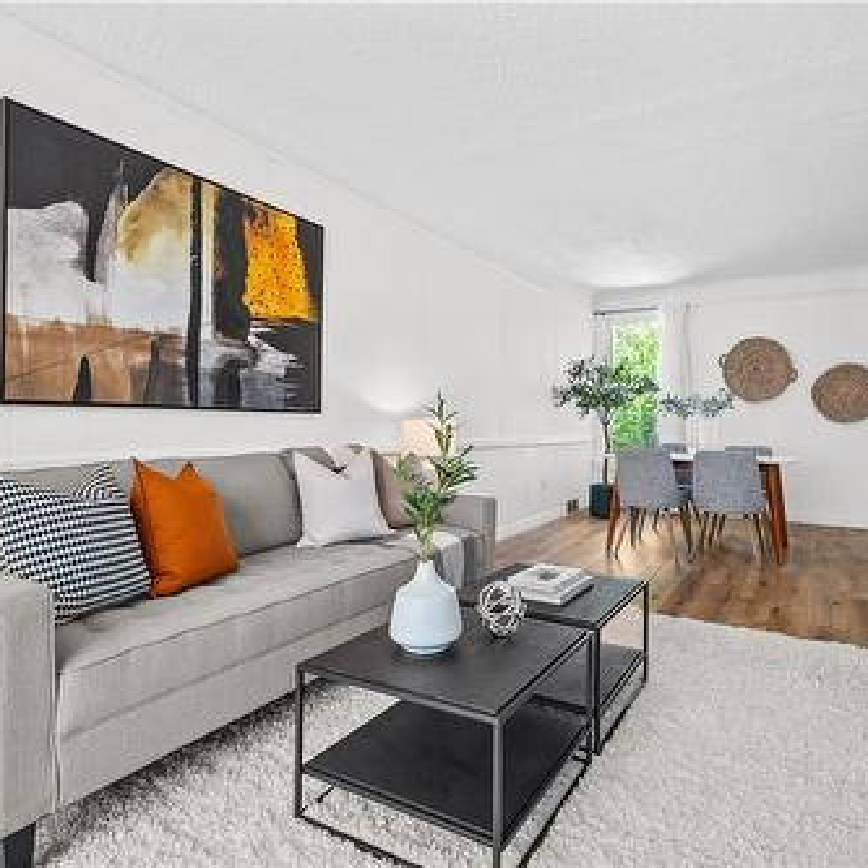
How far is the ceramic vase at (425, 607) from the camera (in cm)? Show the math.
Opposite edges: (426, 559), (425, 656)
True size ≈ 24.0 cm
Size in pixels = √((426 − 425)² + (656 − 559)²) = 97 px
Focal length ≈ 610 px
Depth = focal length × true size ÷ size in pixels = 610 × 24.0 ÷ 97 = 150.9 cm
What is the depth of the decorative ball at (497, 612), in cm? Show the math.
Opposite edges: (500, 580), (500, 637)
True size ≈ 16.1 cm
Size in pixels = 637 − 580 = 57 px
Depth = focal length × true size ÷ size in pixels = 610 × 16.1 ÷ 57 = 172.3 cm
